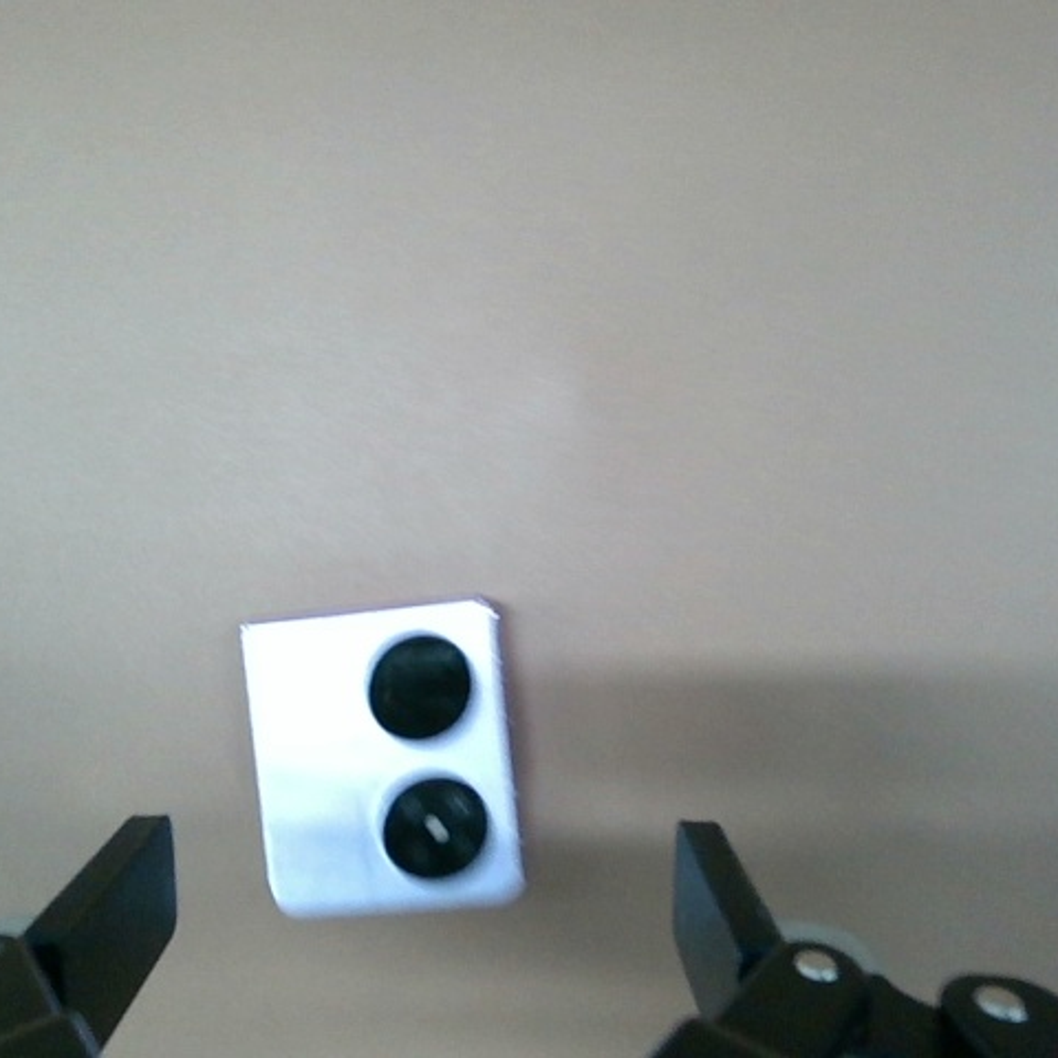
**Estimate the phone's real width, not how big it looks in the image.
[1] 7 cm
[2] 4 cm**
1

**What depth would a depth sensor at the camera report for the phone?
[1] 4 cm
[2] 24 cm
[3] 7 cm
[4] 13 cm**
2

